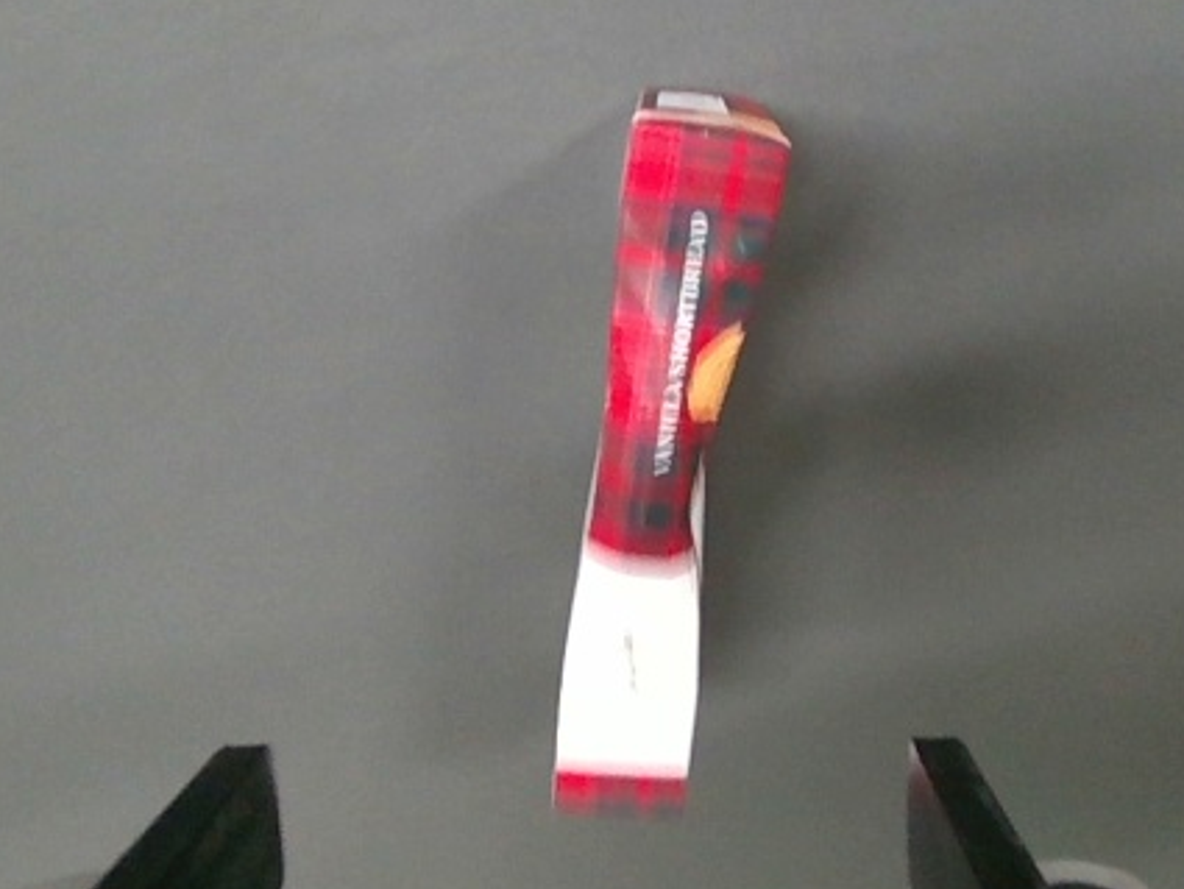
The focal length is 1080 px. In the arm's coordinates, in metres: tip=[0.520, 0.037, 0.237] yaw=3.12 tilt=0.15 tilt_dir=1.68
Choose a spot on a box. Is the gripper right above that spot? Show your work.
Box: at (675, 427)
Going straight down, the gripper lands at: (608, 427)
Error right in the picture: about 0.019 m
Error up in the picture: about 0.001 m
Picture right, in the arm's axes = (cos(yaw), sin(yaw)) = (cos(3.12), sin(3.12)) = (-1.000, 0.022)
Picture up, in the arm's axes = (-sin(yaw), cos(yaw)) = (-0.022, -1.000)
Move = error right * picture right + error up * picture up = 0.019 * (-1.000, 0.022) + 0.001 * (-0.022, -1.000) = (-0.019, -0.001) m
Goal = tip + move = (0.520, 0.037) + (-0.019, -0.001) = (0.501, 0.036) m
Length of the move = sqrt((-0.019)^2 + (-0.001)^2) = 0.019 m
Lined up (within 0.02 m)? 0.019 < 0.02, so yes
